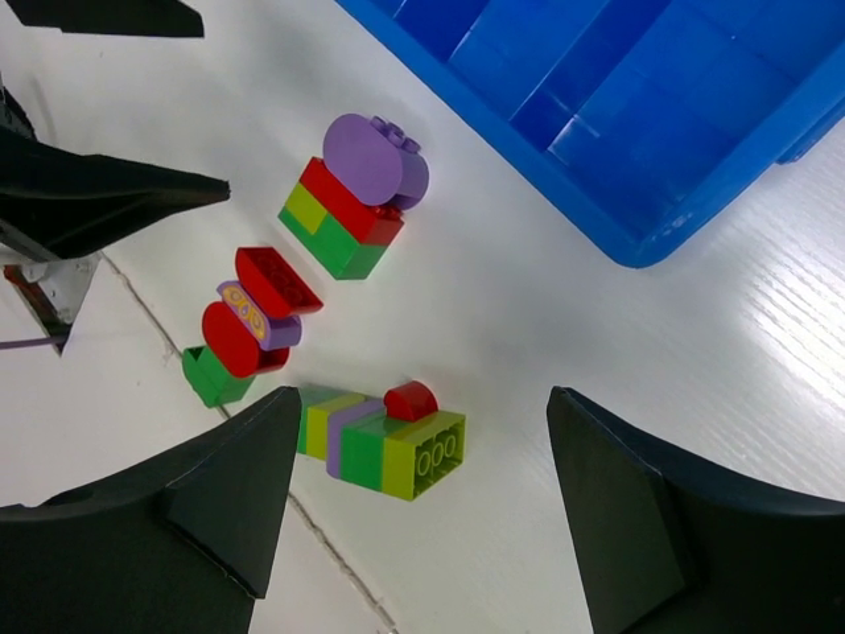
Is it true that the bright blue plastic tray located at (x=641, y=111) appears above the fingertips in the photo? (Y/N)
Y
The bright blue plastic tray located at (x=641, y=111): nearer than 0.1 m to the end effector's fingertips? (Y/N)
N
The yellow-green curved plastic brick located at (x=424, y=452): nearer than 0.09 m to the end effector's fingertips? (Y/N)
N
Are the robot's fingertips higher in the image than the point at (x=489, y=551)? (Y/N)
Y
